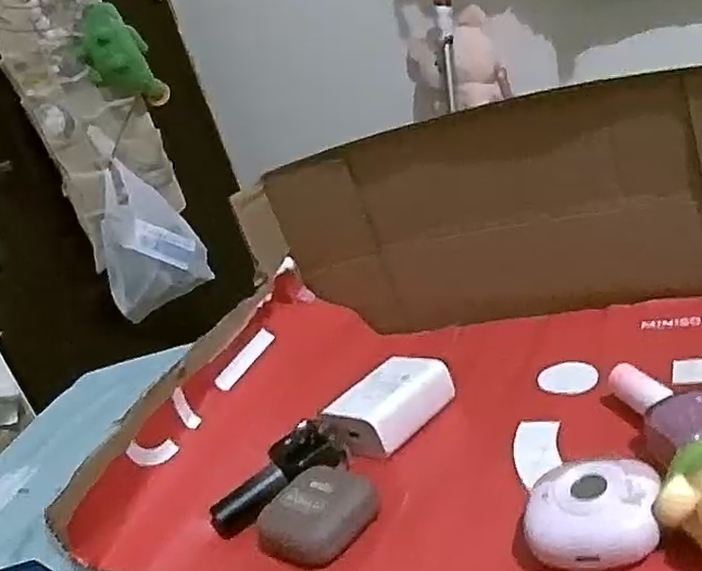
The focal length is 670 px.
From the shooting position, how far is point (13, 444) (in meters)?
0.603

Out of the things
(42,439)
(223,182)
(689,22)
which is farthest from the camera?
(223,182)

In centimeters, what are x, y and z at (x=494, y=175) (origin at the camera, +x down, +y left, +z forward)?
(-6.7, -8.2, 38.6)

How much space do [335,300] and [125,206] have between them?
3.036ft

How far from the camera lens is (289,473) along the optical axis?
1.040 ft

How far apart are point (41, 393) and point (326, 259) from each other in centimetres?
88.7

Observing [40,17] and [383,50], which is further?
[383,50]

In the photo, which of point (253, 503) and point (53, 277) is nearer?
point (253, 503)

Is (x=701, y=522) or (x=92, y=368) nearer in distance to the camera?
(x=701, y=522)

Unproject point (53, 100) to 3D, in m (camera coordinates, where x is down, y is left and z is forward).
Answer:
(-0.397, 0.593, 1.214)

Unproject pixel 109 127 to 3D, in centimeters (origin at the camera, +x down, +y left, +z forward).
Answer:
(-35.1, 50.7, 132.1)

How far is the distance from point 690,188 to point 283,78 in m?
1.345

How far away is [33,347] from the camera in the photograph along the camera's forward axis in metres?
1.141

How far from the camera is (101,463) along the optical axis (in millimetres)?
310

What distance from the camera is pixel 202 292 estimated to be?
1566 mm

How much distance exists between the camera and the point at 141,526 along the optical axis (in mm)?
313

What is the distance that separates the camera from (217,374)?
0.396m

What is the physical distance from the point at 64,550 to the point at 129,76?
1251mm

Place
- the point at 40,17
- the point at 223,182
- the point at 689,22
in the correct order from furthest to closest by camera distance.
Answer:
the point at 223,182 > the point at 40,17 > the point at 689,22

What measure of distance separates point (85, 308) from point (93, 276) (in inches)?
2.79

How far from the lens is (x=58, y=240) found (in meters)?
1.241

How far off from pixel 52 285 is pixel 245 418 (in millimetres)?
986

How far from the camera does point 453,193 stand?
40.3 cm
